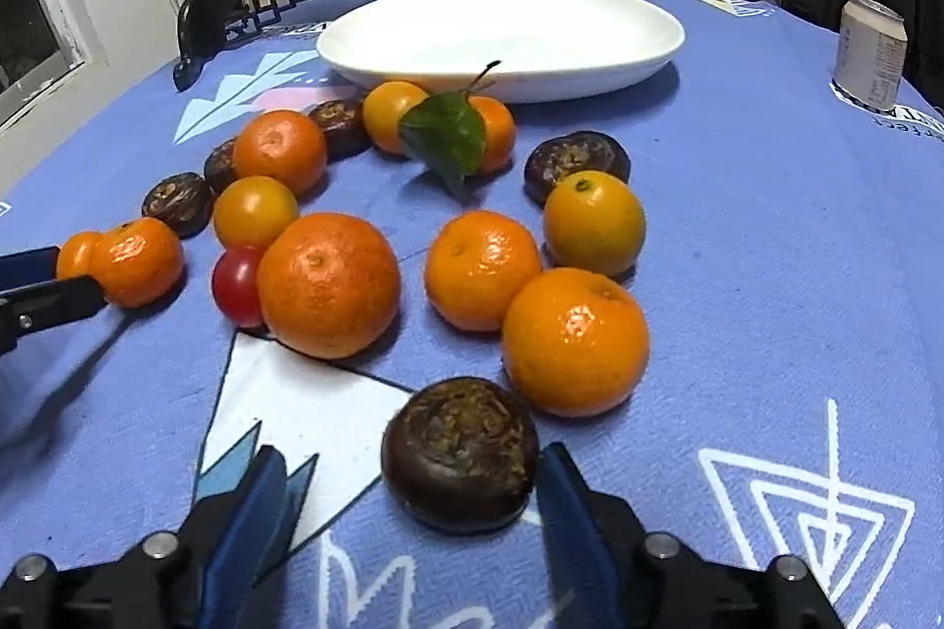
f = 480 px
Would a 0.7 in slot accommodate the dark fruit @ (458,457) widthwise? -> No.
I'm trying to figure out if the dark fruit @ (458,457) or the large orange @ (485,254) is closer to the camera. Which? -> dark fruit
